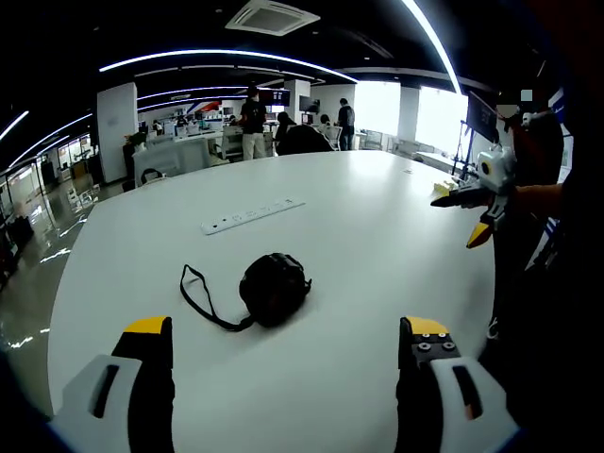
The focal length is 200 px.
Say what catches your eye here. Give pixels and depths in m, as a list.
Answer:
- tape measure (275,288): 0.222 m

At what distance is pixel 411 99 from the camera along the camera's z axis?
3.848 meters

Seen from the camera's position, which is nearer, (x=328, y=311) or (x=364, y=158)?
(x=328, y=311)

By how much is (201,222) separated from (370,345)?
454 mm

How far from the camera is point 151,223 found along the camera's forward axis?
0.453 m

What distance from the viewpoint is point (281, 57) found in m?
3.431

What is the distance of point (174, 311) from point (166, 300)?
0.030 m

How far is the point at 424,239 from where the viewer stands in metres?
0.438

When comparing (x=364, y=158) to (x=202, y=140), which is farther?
(x=364, y=158)

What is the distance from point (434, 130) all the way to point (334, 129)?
3078 millimetres

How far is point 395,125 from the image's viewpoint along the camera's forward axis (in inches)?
178.22

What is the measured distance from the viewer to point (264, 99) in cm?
291.7

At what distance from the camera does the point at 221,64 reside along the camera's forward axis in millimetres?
3363

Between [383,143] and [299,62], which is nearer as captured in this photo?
[299,62]

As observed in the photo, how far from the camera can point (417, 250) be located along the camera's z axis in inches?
15.59

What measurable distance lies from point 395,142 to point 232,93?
541.6 centimetres

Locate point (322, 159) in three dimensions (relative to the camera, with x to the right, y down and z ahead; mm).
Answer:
(166, -405, 1132)

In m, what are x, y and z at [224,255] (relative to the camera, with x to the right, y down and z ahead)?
(-0.137, 0.054, 0.367)
